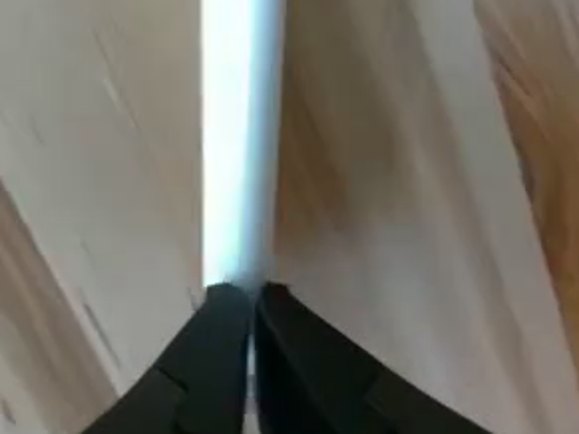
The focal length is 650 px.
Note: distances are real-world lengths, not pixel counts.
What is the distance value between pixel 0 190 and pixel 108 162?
0.070 feet

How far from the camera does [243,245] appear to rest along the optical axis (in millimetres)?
105

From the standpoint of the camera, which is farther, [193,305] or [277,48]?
[193,305]

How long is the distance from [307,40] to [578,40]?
4.2 centimetres

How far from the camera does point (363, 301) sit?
122mm

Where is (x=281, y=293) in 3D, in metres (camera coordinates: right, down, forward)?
(-0.002, 0.012, 0.101)

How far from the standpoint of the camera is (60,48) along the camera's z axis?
0.340ft

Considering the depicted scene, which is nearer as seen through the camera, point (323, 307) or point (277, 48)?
point (277, 48)

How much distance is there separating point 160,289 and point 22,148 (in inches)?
1.42

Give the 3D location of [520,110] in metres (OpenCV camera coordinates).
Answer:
(0.037, -0.017, 0.110)

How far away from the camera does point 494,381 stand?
12.8 cm

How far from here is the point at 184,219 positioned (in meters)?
0.115

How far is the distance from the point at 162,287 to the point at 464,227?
0.055 meters

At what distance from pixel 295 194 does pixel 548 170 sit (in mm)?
42

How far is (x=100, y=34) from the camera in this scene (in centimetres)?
10.3

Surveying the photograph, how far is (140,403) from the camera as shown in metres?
0.064

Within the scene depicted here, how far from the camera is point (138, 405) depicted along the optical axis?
64mm

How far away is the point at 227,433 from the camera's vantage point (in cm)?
6.0

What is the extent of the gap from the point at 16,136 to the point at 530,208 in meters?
0.090

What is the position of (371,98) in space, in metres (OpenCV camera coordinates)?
(0.013, -0.020, 0.109)
